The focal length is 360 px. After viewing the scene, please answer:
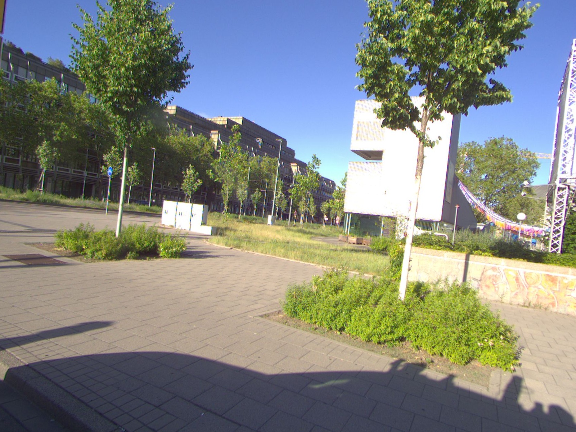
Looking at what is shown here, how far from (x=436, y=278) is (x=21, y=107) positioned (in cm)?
7100

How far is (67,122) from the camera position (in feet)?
185

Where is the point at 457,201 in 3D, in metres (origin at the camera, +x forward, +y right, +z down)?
(37.60, 18.52, -1.56)

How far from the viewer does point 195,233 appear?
18134 millimetres

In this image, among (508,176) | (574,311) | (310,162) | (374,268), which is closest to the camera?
(574,311)

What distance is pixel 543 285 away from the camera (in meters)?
7.19

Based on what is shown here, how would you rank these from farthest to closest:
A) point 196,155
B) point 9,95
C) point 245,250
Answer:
point 196,155, point 9,95, point 245,250

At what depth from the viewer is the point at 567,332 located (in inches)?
219

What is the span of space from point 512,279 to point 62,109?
2487 inches

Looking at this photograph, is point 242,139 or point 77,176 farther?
point 77,176

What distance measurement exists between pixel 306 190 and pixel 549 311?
29986 mm

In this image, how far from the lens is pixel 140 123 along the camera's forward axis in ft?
30.1

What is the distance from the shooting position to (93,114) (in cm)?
5463

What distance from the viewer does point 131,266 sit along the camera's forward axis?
7376mm

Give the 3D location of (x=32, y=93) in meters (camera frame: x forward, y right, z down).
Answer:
(56.04, -37.88, -17.43)

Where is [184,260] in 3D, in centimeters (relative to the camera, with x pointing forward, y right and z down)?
(883, -250, 104)

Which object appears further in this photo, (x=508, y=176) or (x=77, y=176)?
(x=77, y=176)

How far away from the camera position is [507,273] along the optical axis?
24.8 feet

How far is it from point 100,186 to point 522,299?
229 feet

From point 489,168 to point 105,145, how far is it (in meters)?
65.9

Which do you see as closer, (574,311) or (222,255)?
(574,311)

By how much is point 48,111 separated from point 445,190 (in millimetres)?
55280

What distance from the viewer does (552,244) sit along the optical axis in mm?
12478
